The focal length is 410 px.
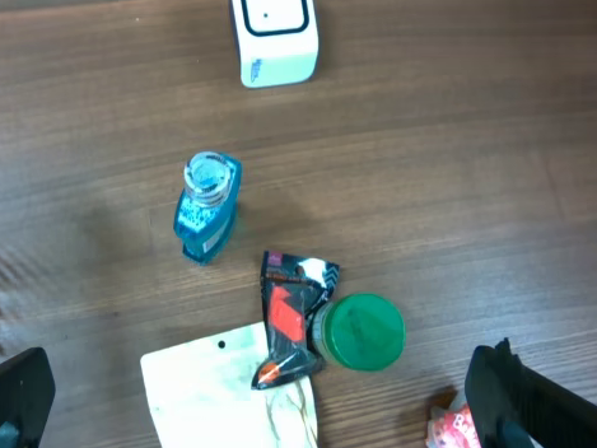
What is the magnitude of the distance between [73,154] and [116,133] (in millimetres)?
53

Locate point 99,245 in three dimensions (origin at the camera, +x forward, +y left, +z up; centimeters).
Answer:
(41.8, 20.9, -2.2)

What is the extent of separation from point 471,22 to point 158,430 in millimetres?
624

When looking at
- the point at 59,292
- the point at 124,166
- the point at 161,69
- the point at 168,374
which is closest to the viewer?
the point at 168,374

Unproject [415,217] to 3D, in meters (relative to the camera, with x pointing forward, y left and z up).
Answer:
(0.487, -0.133, 0.008)

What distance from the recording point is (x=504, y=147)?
534 millimetres

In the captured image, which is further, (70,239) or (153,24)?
(153,24)

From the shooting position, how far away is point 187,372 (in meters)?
0.374

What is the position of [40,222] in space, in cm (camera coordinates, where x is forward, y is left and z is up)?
(41.3, 27.4, 0.2)

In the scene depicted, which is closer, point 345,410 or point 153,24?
point 345,410

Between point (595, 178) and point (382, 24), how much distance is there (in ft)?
1.084

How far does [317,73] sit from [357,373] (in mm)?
355

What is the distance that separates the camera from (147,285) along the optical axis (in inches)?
16.33

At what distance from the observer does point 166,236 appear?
1.417ft

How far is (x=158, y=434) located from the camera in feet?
1.243

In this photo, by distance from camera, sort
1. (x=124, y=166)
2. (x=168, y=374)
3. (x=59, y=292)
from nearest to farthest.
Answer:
(x=168, y=374) < (x=59, y=292) < (x=124, y=166)

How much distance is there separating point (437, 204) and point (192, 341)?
31.4 cm

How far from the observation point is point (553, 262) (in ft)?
1.644

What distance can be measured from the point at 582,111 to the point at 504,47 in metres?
0.130

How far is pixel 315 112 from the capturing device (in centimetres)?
50.3

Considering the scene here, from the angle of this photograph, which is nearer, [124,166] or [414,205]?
[124,166]

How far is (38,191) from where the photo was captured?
0.421m

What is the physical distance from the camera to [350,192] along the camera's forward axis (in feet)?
1.581
